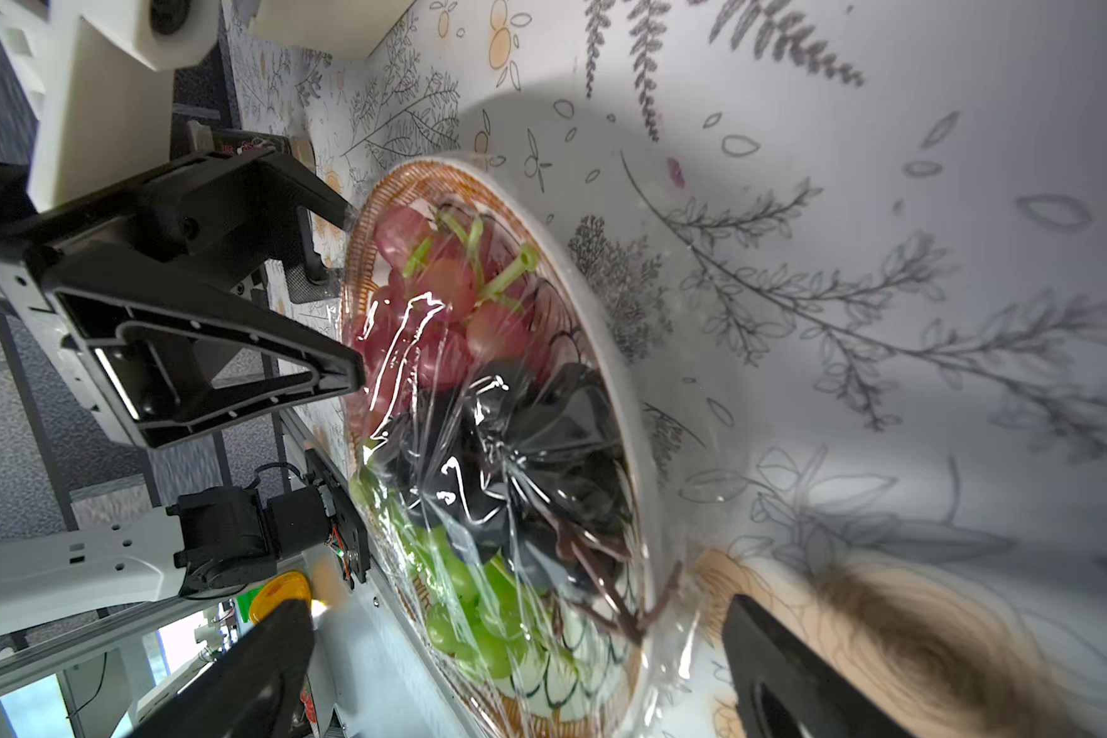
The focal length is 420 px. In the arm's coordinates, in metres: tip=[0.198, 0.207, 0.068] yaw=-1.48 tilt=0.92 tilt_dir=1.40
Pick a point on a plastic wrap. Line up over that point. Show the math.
Plastic wrap: at (502, 477)
Where the gripper would land: (572, 582)
Offset right in the picture ≈ -0.024 m
Offset up in the picture ≈ 0.019 m
Picture right, in the arm's axes = (cos(yaw), sin(yaw)) = (cos(-1.48), sin(-1.48)) = (0.091, -0.996)
Picture up, in the arm's axes = (-sin(yaw), cos(yaw)) = (0.996, 0.091)
Move = offset right · picture right + offset up · picture up = -0.024 · (0.091, -0.996) + 0.019 · (0.996, 0.091) = (0.017, 0.026) m
New position = tip + move = (0.198, 0.207) + (0.017, 0.026) = (0.215, 0.233) m
Length of the move = √(0.017² + 0.026²) = 0.031 m
Lined up already (within 0.02 m)? 0.031 ≥ 0.02, so no
